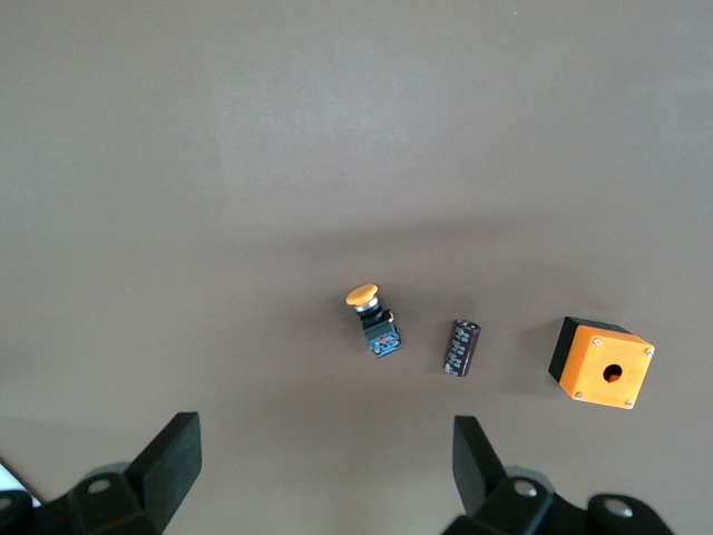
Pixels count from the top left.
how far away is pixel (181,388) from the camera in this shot The depth is 0.541 metres.
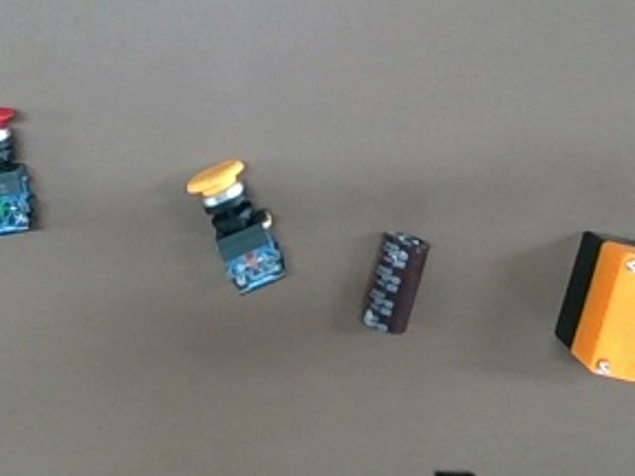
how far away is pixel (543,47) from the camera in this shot The depth is 0.550 metres.
